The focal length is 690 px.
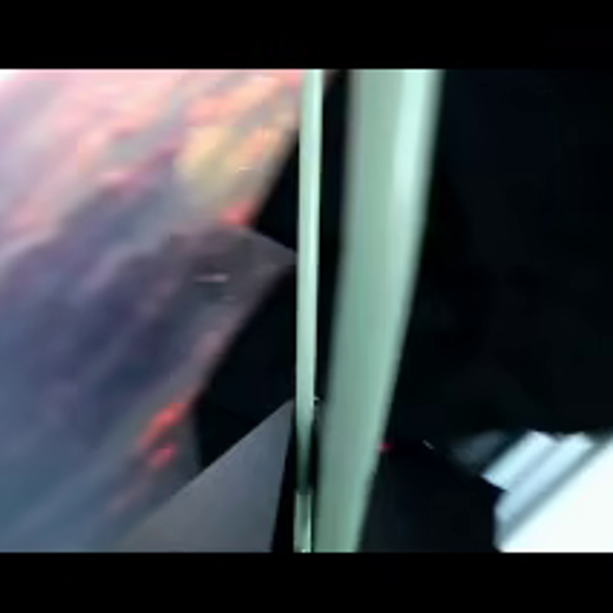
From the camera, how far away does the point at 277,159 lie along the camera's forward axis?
0.393m

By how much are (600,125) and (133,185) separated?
0.258 meters

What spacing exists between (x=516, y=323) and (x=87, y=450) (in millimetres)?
263

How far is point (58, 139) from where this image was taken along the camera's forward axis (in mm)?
385

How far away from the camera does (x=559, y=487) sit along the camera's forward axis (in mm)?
438

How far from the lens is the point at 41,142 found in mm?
384

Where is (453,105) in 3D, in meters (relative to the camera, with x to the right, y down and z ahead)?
(0.079, -0.109, 0.378)

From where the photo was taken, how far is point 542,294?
397 mm

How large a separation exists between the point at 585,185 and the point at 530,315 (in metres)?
0.077

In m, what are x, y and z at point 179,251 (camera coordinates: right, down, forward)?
(-0.073, -0.031, 0.396)

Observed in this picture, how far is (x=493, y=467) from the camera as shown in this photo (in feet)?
1.418

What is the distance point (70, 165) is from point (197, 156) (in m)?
0.071

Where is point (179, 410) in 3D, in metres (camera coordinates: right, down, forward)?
(-0.076, 0.062, 0.410)

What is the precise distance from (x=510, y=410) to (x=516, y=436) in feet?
0.080

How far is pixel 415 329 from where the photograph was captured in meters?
0.401

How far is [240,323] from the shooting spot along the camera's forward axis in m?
0.404

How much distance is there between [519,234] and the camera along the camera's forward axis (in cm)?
39.1

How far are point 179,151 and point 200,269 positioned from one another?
0.221 ft
